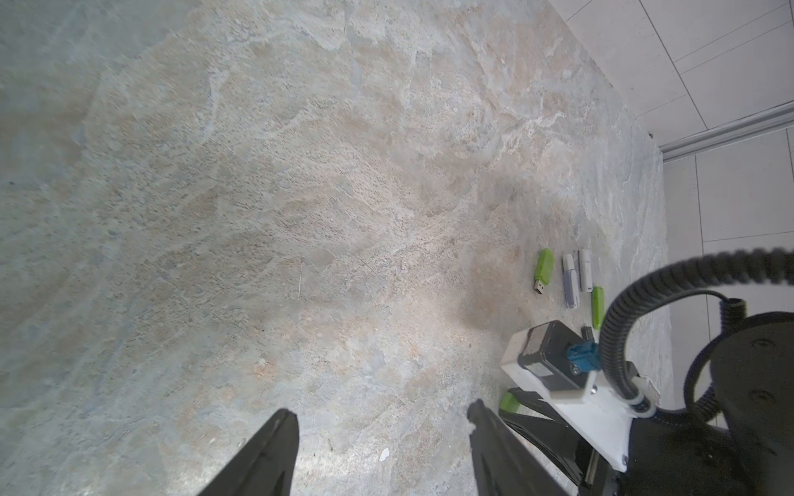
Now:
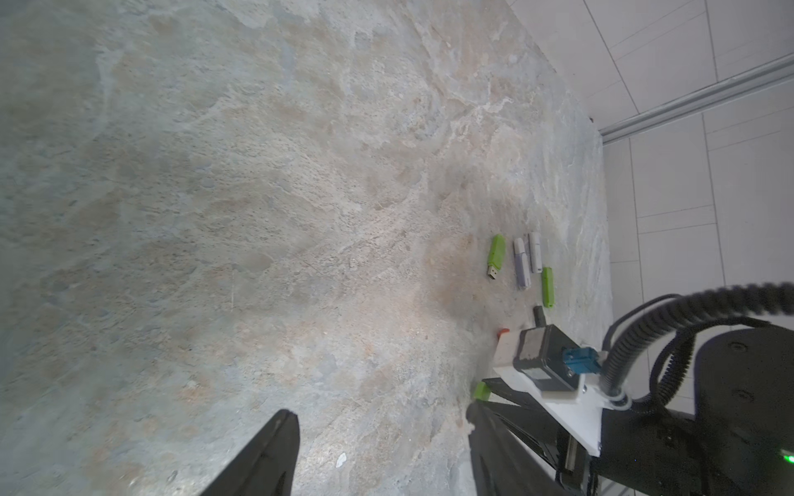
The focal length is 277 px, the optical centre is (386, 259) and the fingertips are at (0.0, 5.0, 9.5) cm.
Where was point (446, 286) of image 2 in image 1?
[491, 296]
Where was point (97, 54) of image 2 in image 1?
[210, 75]
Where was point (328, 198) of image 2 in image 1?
[385, 203]
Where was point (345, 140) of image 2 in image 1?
[403, 150]
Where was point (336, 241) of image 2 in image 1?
[390, 243]
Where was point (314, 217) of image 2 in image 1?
[371, 220]
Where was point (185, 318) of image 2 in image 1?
[260, 302]
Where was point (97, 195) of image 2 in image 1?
[202, 190]
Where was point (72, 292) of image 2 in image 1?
[179, 270]
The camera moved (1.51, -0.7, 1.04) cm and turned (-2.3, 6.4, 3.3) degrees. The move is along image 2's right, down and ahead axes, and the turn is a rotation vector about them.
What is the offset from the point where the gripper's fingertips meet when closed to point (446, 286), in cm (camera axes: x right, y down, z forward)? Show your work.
Match in image 1: (491, 296)
Lens distortion: small, but non-square pixels can throw off triangulation
Depth ≈ 27.7 cm
Right of the camera ≈ 6.0 cm
Down from the camera ≈ 2.5 cm
From the fingertips = (right, down, depth) − fingertips = (6.0, 2.5, 27.7) − (0.0, 5.0, 9.5) = (6.0, -2.5, 18.2) cm
Between the fingers? no
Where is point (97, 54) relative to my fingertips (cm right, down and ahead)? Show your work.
Match in image 1: (210, 75)
Lens distortion: small
Corrected for the turn = (210, 75) rotated by (2.3, -6.4, -3.3) degrees = (145, 54)
Shift in x = 145 − 97 = 48 px
Pixels from centre = 145 − 386 = -241 px
Depth = (focal length × move right − pixels from centre × move ahead) / shift = (277 × 1.51 − (-241) × 1.04) / 48 = (418.27 − (-250.64)) / 48 = 668.91 / 48 = 13.9 cm
Right of the camera ≈ -14.4 cm
Down from the camera ≈ -9.7 cm
From the fingertips = (right, down, depth) − fingertips = (-14.4, -9.7, 13.9) − (0.0, 5.0, 9.5) = (-14.4, -14.7, 4.4) cm
Between the fingers? no
